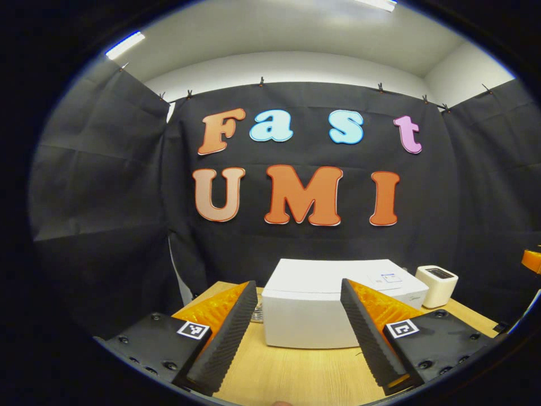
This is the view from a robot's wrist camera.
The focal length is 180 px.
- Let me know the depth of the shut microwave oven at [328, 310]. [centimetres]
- 31.0 cm
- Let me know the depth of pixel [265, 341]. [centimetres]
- 40.4 cm
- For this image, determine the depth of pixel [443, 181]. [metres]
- 0.701 m
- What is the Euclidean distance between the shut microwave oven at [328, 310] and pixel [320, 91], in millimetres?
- 1202 mm
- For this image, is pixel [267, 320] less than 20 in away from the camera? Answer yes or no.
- Yes
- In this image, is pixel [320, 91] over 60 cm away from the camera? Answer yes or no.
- Yes
